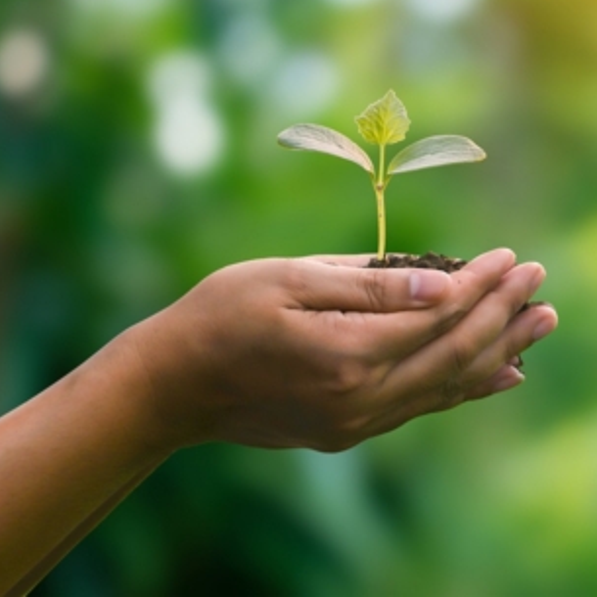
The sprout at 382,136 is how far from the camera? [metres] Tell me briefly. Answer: Close to 0.700 m.
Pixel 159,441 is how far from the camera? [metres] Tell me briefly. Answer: Close to 0.600 m.
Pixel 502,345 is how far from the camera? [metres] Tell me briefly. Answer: Close to 0.610 m.
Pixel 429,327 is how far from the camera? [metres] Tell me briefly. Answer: Close to 0.581 m.
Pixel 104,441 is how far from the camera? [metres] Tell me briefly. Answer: Close to 0.586 m.
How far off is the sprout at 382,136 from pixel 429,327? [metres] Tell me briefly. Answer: Somewhere around 0.141 m.
